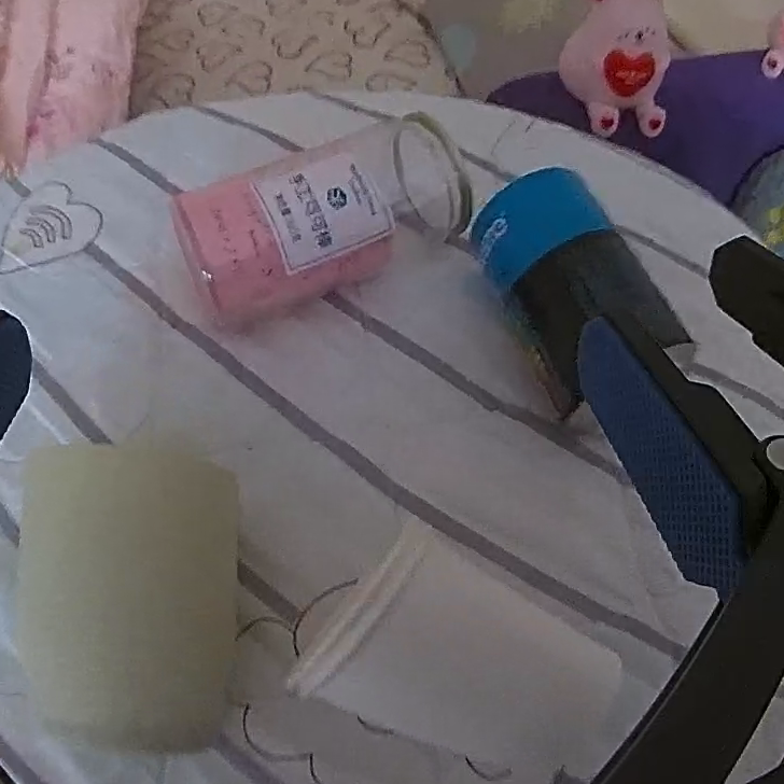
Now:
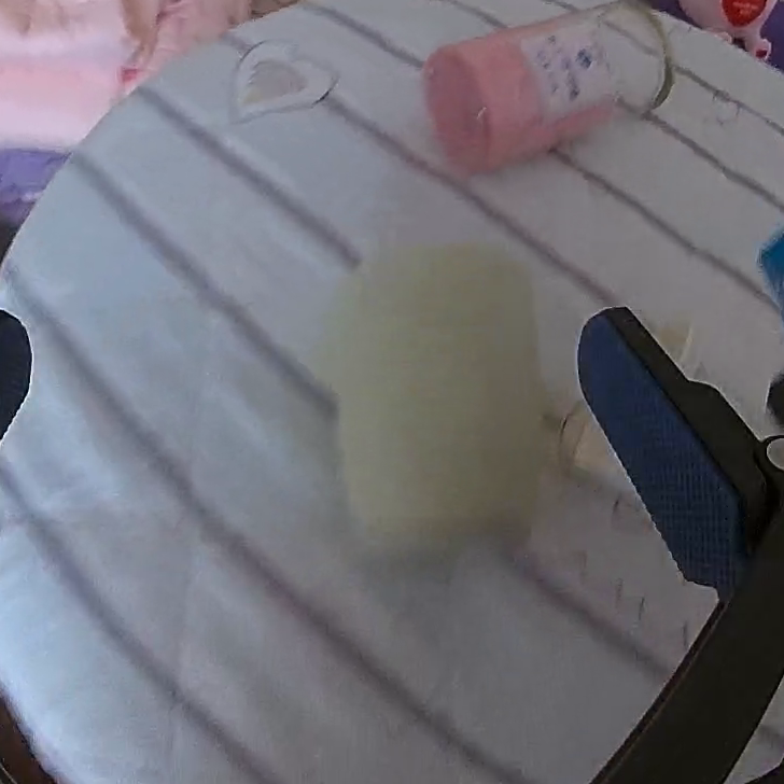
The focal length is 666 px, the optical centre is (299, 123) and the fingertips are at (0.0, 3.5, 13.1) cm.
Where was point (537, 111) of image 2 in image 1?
[277, 265]
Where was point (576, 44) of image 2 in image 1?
[329, 181]
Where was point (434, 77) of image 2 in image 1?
[178, 226]
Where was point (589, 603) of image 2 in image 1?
out of view
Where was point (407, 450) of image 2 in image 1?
[49, 646]
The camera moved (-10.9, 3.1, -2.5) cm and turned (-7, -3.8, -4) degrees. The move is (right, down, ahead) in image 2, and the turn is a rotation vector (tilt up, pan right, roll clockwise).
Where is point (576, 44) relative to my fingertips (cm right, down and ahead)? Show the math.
Match in image 1: (329, 181)
Lens distortion: too large to triangulate
Estimated depth ~ 31.4 cm
Right of the camera ~ 14.0 cm
Down from the camera ~ -4.0 cm
Offset = (right, down, depth) - fingertips = (14.0, -4.0, 31.4) - (0.0, 3.5, 13.1) = (14.0, -7.5, 18.3) cm
Between the fingers? no
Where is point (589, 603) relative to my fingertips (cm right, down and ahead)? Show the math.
Match in image 1: out of view, so can't triangulate
Estimated depth ~ 18.5 cm
Right of the camera ~ 11.0 cm
Down from the camera ~ 18.2 cm
Offset = (right, down, depth) - fingertips = (11.0, 18.2, 18.5) - (0.0, 3.5, 13.1) = (11.0, 14.7, 5.4) cm
Between the fingers? no
